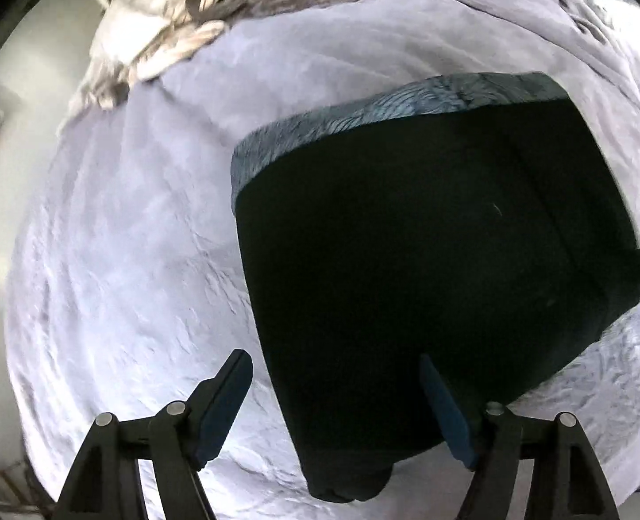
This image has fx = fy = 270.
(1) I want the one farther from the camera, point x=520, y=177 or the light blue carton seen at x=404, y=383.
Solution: not in frame
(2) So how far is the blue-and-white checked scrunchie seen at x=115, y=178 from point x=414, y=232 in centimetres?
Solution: not visible
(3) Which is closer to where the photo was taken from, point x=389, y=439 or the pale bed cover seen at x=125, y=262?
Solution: point x=389, y=439
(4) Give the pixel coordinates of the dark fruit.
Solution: not in the image
